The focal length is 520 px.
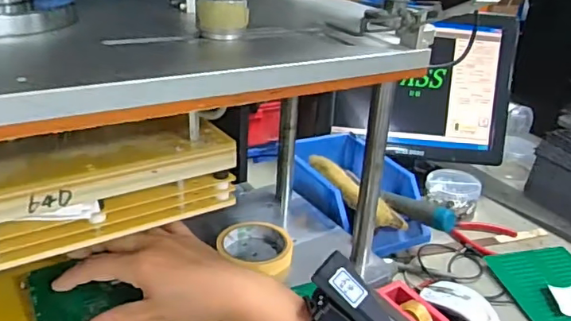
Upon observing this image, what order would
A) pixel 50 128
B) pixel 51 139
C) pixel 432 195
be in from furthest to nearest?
pixel 432 195 > pixel 51 139 > pixel 50 128

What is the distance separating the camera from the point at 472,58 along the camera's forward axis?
91.8 cm

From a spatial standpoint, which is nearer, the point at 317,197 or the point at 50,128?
the point at 50,128

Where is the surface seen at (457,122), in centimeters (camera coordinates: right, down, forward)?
(32.6, -7.1, 95.0)

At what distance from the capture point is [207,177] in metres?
0.395

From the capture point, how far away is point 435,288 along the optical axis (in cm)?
69.9

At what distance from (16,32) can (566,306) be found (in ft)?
2.402

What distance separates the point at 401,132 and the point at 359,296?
0.656m

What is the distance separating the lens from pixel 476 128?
0.942 meters

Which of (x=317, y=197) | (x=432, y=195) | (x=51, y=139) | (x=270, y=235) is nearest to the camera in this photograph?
(x=51, y=139)

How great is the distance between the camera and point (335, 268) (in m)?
0.387

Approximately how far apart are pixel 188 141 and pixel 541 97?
1109 millimetres

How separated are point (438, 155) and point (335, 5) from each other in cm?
46.0

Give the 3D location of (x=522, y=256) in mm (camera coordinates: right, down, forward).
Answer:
(360, 145, 753)

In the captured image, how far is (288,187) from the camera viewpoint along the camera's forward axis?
0.769 m

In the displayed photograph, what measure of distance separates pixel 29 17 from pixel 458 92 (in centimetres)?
73.4

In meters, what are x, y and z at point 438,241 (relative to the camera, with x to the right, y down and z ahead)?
(0.261, 0.139, 0.859)

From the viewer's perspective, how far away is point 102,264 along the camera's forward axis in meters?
0.416

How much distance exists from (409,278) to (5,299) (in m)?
0.513

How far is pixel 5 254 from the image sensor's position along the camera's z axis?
0.335m

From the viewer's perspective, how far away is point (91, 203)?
13.48 inches

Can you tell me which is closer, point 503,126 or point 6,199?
point 6,199

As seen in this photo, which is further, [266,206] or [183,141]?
[266,206]
